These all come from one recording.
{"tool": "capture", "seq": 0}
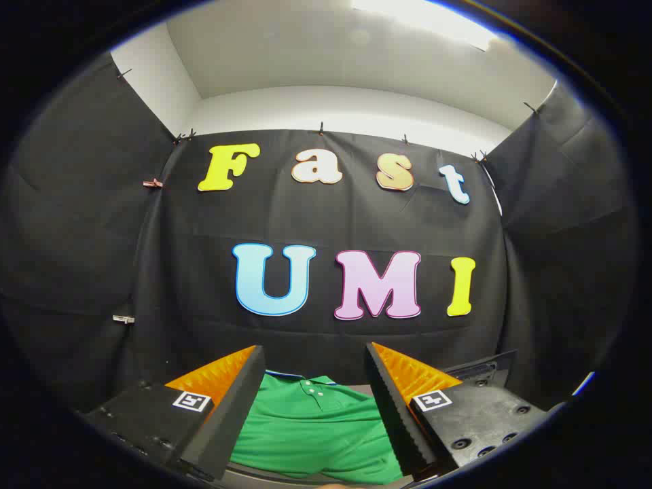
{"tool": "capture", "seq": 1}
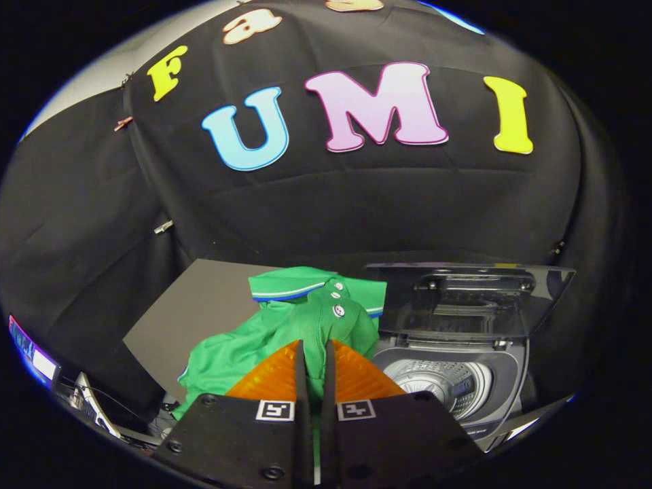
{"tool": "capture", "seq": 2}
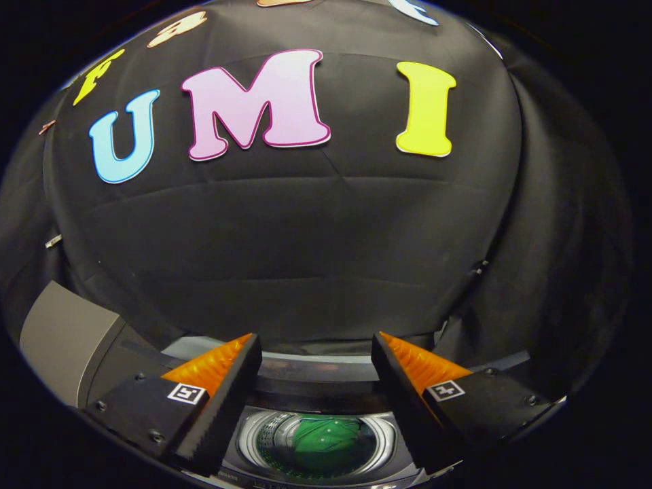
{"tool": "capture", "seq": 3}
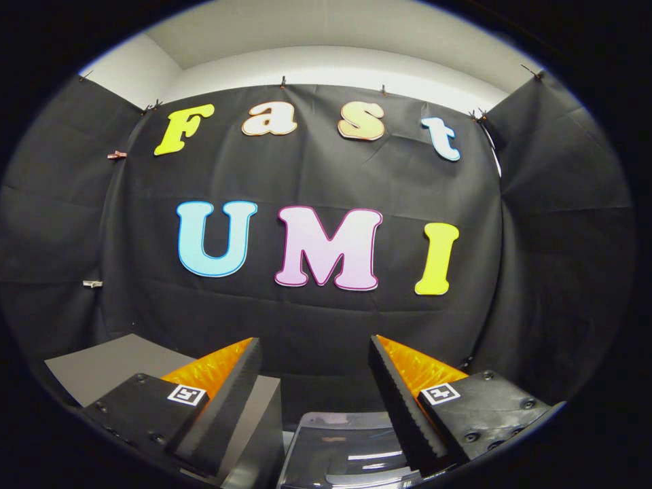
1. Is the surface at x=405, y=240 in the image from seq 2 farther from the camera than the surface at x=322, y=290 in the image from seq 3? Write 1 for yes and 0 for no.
0
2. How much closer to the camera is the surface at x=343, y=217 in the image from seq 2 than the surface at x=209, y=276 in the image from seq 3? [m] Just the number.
0.131
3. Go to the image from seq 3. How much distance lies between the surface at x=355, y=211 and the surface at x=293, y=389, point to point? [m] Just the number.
0.830
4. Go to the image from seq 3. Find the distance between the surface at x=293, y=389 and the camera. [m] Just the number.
0.709
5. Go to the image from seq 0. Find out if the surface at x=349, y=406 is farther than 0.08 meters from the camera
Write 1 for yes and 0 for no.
1
